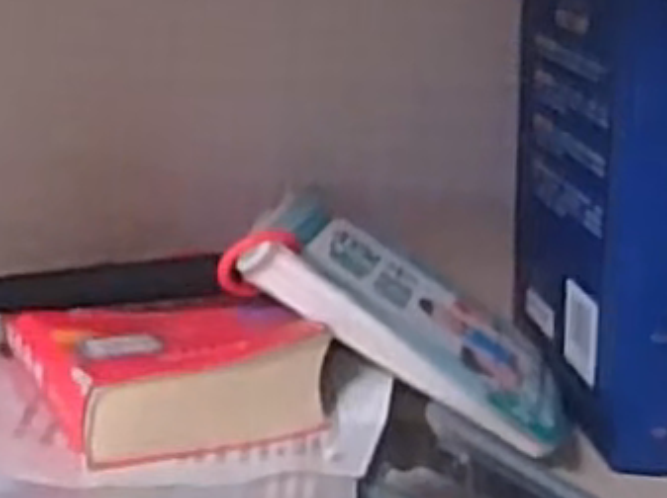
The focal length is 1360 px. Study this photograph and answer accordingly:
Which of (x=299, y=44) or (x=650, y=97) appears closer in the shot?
(x=650, y=97)

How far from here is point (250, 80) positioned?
2.102 ft

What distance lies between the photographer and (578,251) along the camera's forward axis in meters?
0.578

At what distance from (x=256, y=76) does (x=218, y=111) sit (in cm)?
2.5

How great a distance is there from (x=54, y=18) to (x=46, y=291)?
13.7 cm

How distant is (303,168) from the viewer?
2.138 feet

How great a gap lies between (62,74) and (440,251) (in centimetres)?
19.9

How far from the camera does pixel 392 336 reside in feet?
1.725

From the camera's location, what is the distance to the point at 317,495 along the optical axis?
45.4 centimetres

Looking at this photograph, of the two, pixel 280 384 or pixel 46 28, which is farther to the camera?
pixel 46 28

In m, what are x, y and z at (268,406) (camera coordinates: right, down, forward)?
(-0.025, 0.059, 0.514)

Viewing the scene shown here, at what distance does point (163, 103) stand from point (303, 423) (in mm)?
195

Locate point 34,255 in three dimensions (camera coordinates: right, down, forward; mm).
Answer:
(-144, 3, 651)

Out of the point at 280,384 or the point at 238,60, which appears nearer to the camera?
the point at 280,384

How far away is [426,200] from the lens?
0.657 metres

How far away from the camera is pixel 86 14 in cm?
62.8

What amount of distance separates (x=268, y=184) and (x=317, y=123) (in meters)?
0.038

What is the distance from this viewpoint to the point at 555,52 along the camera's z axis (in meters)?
0.593

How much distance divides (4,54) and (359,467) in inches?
11.13

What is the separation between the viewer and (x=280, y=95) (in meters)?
0.644

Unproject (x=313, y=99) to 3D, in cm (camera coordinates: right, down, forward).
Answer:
(-0.9, -7.1, 64.5)
